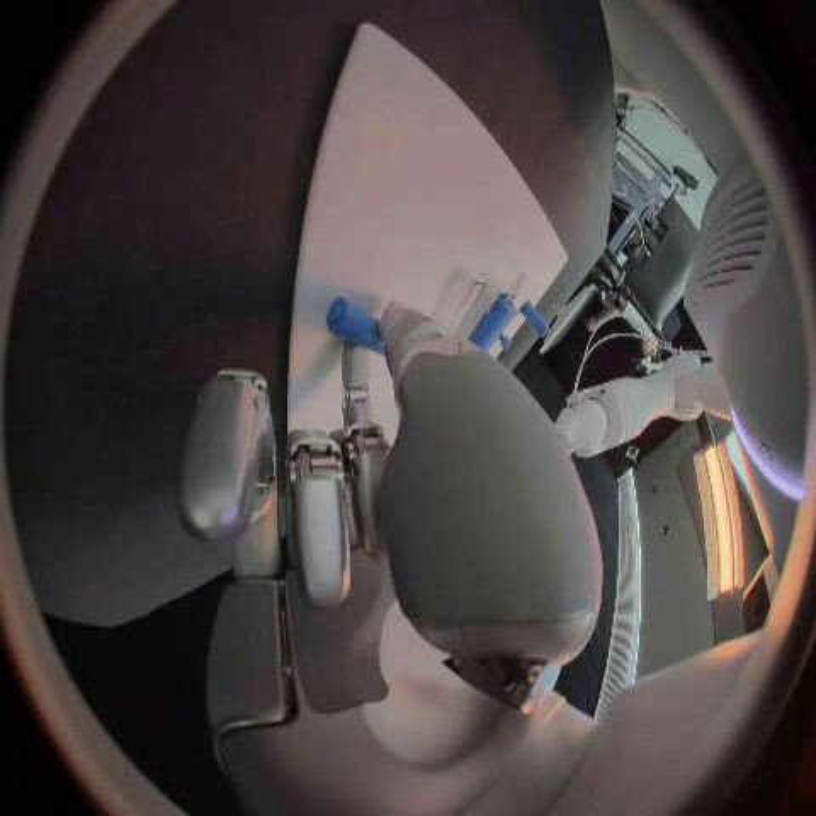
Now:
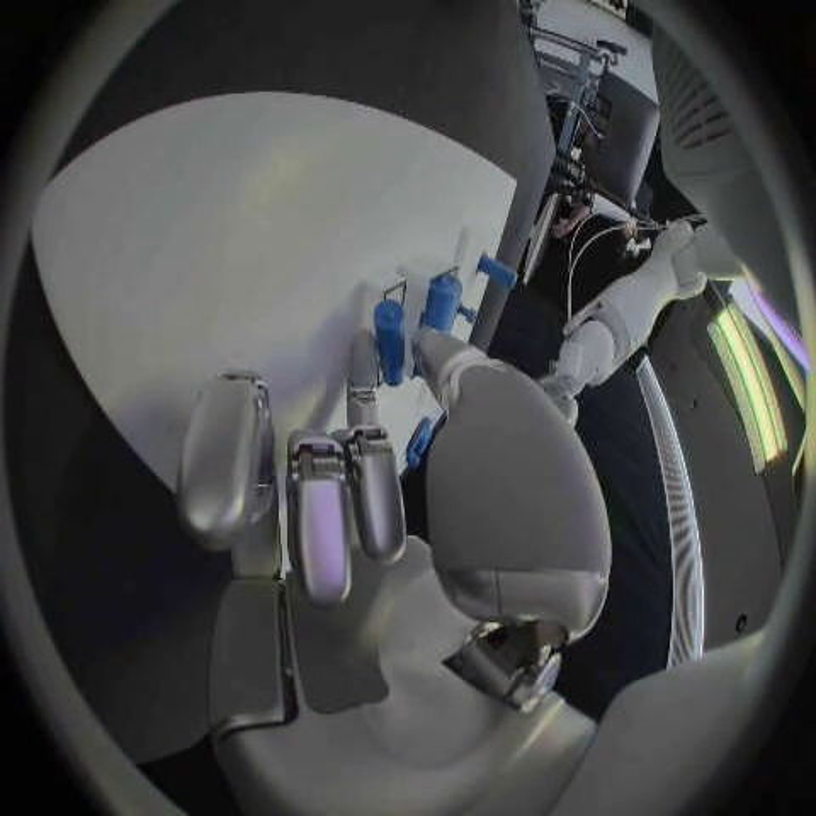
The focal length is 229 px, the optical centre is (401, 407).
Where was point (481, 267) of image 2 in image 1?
[523, 310]
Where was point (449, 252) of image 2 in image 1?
[510, 282]
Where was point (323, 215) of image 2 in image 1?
[467, 208]
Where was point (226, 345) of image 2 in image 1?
[389, 241]
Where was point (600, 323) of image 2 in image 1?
[599, 406]
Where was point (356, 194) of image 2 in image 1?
[485, 208]
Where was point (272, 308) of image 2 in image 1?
[420, 241]
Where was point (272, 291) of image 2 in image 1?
[426, 231]
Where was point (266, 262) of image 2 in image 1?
[433, 211]
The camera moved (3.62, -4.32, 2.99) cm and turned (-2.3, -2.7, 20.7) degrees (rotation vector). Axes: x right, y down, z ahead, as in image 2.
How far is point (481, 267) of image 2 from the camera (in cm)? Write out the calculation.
Same point in image 1: (523, 310)
Lens distortion: too large to triangulate
Depth ~ 22.0 cm
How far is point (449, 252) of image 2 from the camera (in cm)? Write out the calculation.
Same point in image 1: (510, 282)
Lens distortion: too large to triangulate
Depth ~ 16.5 cm
